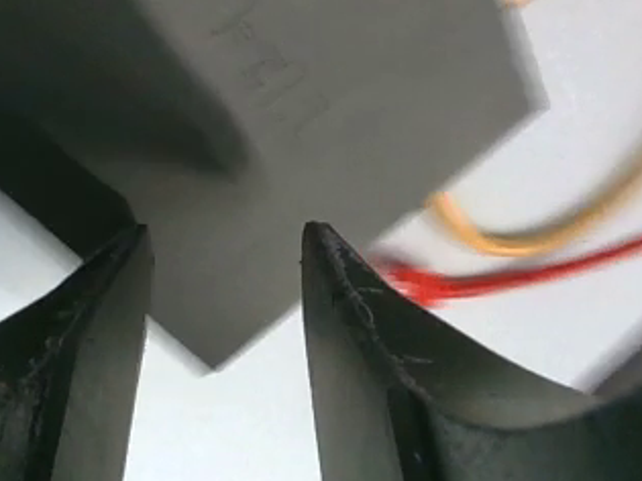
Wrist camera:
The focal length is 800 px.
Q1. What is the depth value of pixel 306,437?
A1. 27.3 centimeters

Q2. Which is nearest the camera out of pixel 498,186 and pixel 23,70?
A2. pixel 23,70

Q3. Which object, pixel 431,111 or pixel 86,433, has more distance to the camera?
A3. pixel 431,111

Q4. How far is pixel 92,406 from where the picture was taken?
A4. 9.8 centimeters

